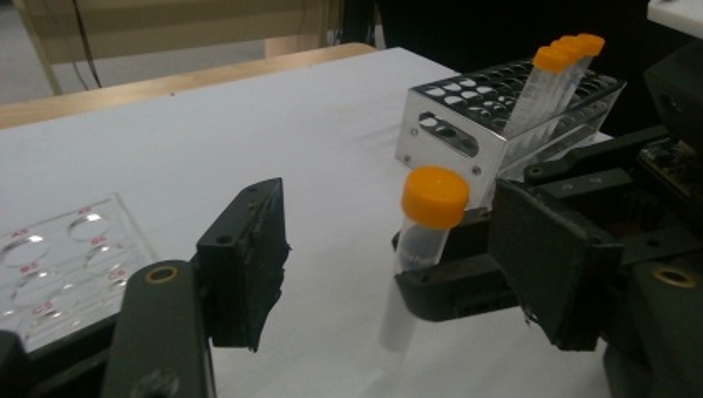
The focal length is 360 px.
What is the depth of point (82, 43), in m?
1.239
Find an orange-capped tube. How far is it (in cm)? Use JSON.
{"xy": [435, 191], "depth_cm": 11.5}
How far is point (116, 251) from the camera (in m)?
0.156
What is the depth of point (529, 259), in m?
0.081
